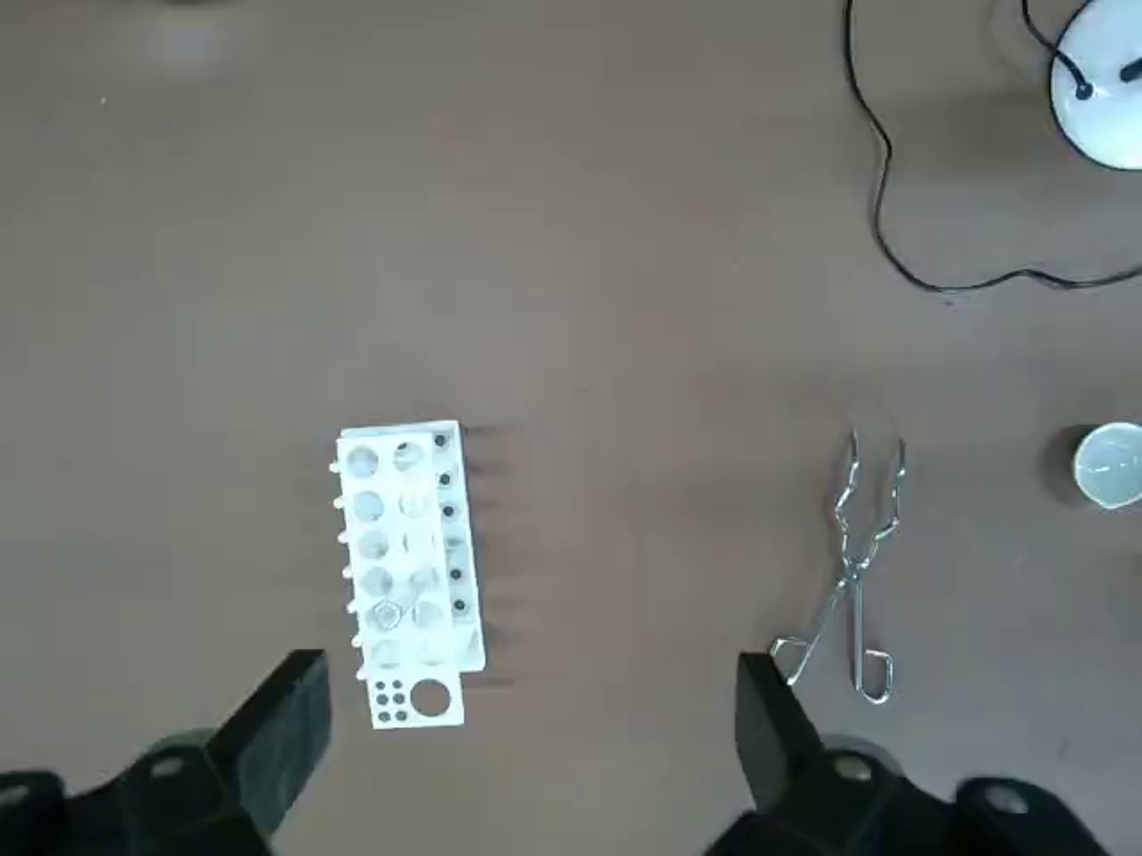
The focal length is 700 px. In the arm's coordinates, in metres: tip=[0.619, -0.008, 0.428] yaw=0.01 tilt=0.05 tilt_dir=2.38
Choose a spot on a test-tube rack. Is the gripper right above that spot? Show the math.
Test-tube rack: at (405, 571)
Where the gripper would land: (590, 450)
Error right in the picture ≈ -0.133 m
Error up in the picture ≈ -0.078 m
Picture right, in the arm's axes = (cos(yaw), sin(yaw)) = (cos(0.01), sin(0.01)) = (1.000, 0.010)
Picture up, in the arm's axes = (-sin(yaw), cos(yaw)) = (-0.010, 1.000)
Move = error right × picture right + error up × picture up = -0.133 × (1.000, 0.010) + (-0.078) × (-0.010, 1.000) = (-0.132, -0.079) m
Target = tip + move = (0.619, -0.008) + (-0.132, -0.079) = (0.487, -0.087) m
Distance to move = √((-0.132)² + (-0.079)²) = 0.154 m
Lined up (within 0.02 m)? 0.154 ≥ 0.02, so no
